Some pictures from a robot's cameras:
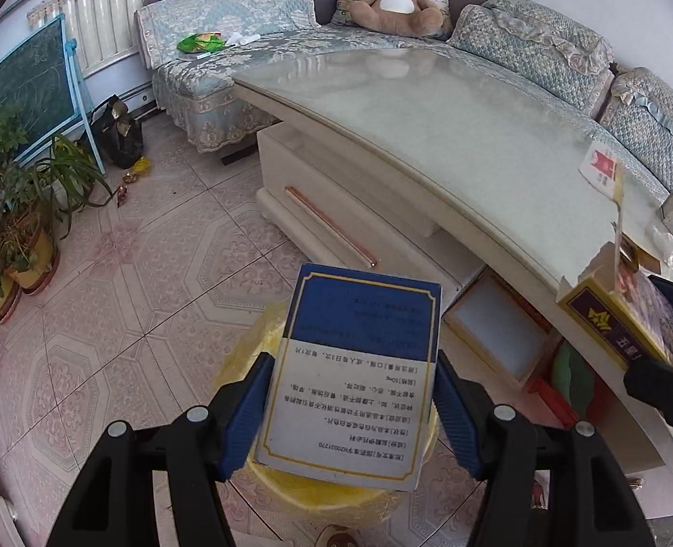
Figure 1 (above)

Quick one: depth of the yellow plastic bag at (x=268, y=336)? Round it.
36cm
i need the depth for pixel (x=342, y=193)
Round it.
53cm
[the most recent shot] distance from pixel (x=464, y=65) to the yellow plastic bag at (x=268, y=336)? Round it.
95cm
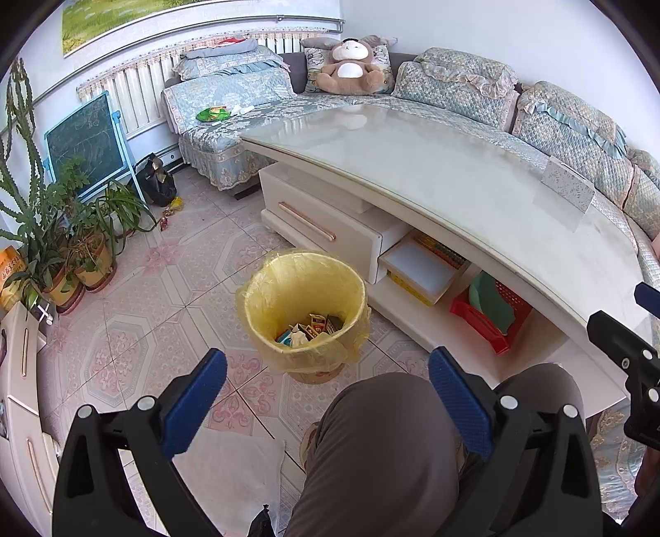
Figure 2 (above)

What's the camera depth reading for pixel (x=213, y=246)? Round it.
109cm
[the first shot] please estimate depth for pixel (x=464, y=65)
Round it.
70cm
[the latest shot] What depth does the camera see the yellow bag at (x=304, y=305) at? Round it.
71cm
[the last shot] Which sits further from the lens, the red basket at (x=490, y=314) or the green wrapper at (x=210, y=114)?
the green wrapper
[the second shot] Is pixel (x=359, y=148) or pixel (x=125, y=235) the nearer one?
pixel (x=359, y=148)
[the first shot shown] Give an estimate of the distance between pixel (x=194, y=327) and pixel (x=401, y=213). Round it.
57cm
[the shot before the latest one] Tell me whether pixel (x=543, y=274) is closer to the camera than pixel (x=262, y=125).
yes
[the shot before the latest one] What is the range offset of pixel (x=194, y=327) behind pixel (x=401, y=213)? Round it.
19cm
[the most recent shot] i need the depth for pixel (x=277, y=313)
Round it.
65cm
